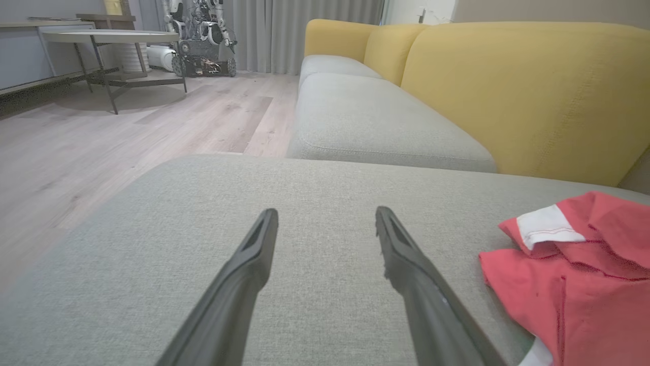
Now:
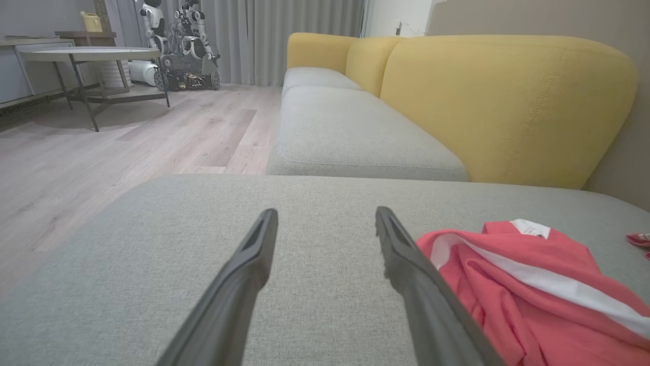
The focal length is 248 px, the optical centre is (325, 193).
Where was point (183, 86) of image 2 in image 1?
[199, 72]
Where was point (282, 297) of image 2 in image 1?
[319, 280]
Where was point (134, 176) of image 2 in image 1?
[152, 158]
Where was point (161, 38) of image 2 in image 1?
[179, 23]
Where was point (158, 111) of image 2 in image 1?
[176, 96]
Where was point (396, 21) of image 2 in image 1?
[419, 8]
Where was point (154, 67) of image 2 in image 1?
[172, 52]
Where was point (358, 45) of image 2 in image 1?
[379, 33]
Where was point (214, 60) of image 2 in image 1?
[231, 46]
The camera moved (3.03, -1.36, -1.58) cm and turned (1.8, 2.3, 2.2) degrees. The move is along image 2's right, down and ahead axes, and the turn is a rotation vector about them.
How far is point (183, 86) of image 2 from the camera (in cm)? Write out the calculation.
In image 1: (199, 72)
Lens distortion: small
Without the rotation = (199, 72) rotated by (-1.8, -2.3, -2.2) degrees = (184, 84)
Shift in y = 84 - 86 = -2 px, too small to triangulate
Estimated depth ~ 280.3 cm
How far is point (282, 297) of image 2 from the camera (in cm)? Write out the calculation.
In image 1: (319, 280)
Lens distortion: small
Without the rotation = (319, 280) rotated by (-1.8, -2.3, -2.2) degrees = (312, 289)
Shift in x = 312 - 282 = 30 px
Pixels from centre = 312 - 325 = -13 px
Depth = (focal length * move right - pixels from centre * move ahead) / shift = (248 * 3.03 - (-13) * (-1.58)) / 30 = (751.44 - 20.54) / 30 = 730.9 / 30 = 24.4 cm
